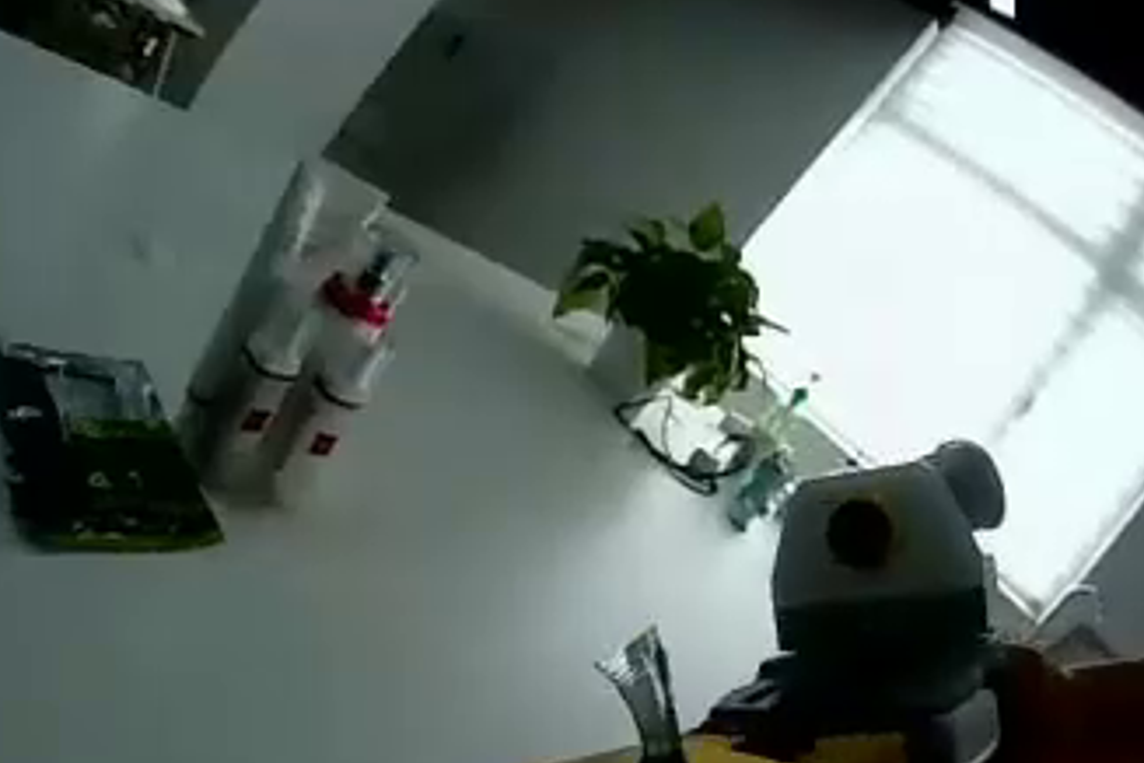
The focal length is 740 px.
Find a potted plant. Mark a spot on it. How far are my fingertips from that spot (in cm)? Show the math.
Where the fingertips would meet: at (638, 691), depth ~ 12.4 cm
Potted plant: at (676, 292), depth ~ 124.8 cm
Forward = object depth - fingertip depth = 124.8 - 12.4 = 112.4 cm
Right of the fingertips ~ 4.4 cm
Down from the fingertips ~ -24.4 cm
Straight-line distance = sqrt(forward**2 + right**2 + down**2) = sqrt(112.4**2 + 4.4**2 + (-24.4)**2) = 115.1 cm
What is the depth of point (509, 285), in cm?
155.9
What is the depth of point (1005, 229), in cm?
247.6
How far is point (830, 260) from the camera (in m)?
2.697
